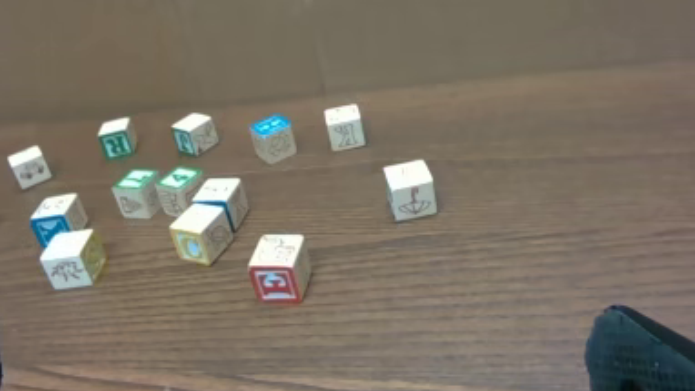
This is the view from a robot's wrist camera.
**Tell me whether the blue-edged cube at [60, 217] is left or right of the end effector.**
Left, judging by the image.

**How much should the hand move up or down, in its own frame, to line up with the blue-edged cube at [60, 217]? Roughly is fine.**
Move 20 centimeters down.

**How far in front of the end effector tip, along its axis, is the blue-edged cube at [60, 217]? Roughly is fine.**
Still 32 centimeters.

